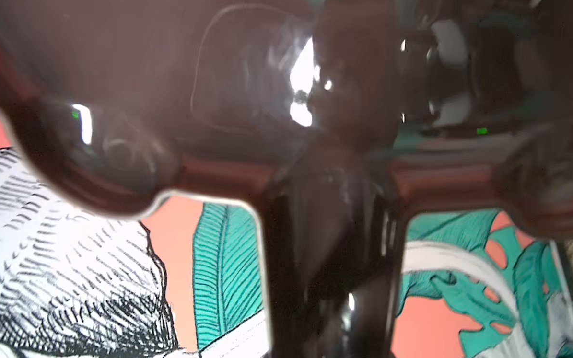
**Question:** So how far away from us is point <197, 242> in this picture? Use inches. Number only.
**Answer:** 16.8

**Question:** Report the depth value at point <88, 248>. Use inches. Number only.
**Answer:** 16.1

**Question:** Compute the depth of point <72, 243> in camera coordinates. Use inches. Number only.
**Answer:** 16.0

